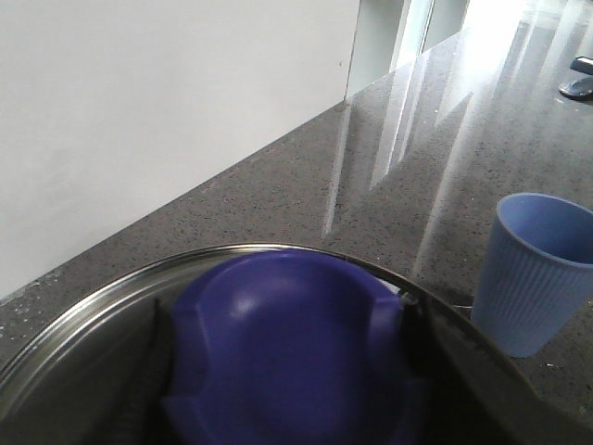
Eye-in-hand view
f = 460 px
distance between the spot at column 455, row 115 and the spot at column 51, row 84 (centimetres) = 62
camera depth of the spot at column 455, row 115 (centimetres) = 75
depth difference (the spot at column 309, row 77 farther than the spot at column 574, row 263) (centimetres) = 32
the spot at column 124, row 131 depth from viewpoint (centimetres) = 38
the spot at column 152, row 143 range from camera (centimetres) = 41
